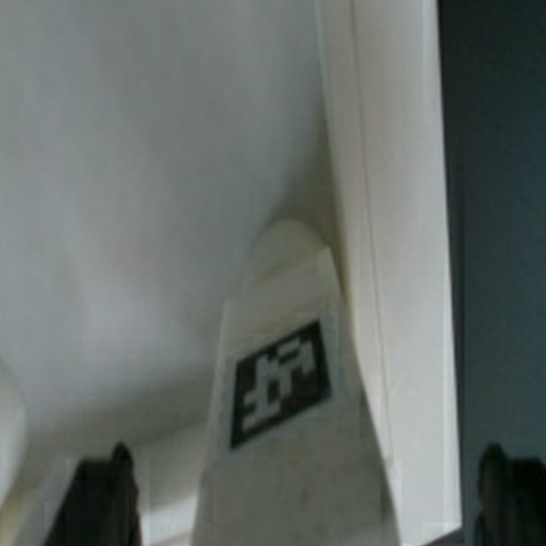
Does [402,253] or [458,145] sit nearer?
[402,253]

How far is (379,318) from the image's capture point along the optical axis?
11.9 cm

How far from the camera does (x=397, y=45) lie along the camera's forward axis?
0.105m

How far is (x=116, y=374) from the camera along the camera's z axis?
0.151 m

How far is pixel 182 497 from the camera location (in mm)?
134

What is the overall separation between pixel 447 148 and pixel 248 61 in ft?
0.223

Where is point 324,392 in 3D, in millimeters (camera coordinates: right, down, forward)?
(11, 14, 86)

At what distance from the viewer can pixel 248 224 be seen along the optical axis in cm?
14.0

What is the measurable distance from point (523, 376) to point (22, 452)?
0.187 meters

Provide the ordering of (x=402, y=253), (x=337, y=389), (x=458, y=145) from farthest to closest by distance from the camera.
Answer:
1. (x=458, y=145)
2. (x=402, y=253)
3. (x=337, y=389)

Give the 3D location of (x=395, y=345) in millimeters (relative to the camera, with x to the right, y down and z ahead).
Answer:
(36, 12, 120)

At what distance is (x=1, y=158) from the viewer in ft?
0.445

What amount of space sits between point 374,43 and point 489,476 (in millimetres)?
62

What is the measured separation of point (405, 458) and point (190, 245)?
0.261 ft

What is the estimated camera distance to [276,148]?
0.135 m

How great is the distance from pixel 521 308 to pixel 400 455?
0.060 m

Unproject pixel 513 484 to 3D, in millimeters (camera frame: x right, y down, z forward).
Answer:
(44, 22, 75)

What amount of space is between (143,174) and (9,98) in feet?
0.140

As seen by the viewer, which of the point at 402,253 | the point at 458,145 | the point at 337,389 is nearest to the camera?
the point at 337,389

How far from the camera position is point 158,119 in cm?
13.3

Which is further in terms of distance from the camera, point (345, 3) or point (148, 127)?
point (148, 127)

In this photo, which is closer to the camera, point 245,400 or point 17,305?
point 245,400

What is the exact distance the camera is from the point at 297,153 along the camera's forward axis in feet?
0.445
